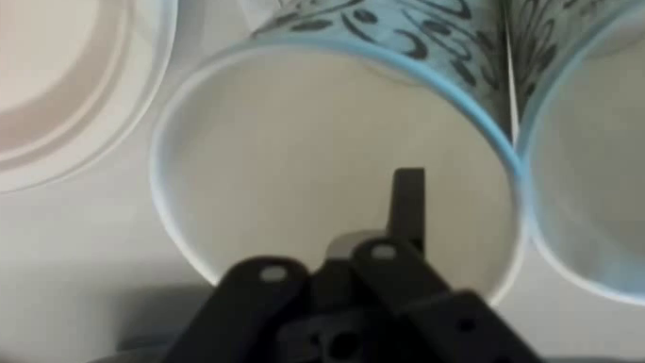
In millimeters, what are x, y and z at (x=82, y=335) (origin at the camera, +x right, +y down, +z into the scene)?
(-120, 78, 385)

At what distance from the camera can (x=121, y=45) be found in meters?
0.26

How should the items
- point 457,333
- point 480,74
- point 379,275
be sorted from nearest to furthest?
point 457,333, point 379,275, point 480,74

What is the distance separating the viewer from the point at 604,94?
21.2cm

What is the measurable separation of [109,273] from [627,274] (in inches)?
10.20

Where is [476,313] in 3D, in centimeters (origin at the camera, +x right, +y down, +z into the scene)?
(2.2, 1.9, 9.7)

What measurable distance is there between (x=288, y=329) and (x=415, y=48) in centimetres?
6.0

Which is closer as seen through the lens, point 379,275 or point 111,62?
point 379,275

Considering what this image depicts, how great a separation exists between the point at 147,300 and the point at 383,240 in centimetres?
25.9

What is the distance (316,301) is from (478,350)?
0.123 ft

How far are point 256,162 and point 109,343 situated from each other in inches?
9.25

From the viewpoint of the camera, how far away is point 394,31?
0.461 feet

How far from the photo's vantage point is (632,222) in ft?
0.57

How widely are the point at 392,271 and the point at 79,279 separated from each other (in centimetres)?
27.3

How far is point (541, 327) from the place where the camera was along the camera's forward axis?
0.34 m

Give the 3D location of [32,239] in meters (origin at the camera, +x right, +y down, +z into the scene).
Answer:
(-0.131, 0.025, 0.345)

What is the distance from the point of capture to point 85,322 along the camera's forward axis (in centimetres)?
37.8

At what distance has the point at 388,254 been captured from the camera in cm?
12.3

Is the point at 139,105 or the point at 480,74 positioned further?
the point at 139,105

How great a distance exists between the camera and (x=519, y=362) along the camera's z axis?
8.7 centimetres

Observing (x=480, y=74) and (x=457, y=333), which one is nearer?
(x=457, y=333)

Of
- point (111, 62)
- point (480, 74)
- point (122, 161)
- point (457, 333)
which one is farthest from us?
point (122, 161)

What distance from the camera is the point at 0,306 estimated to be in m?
0.38
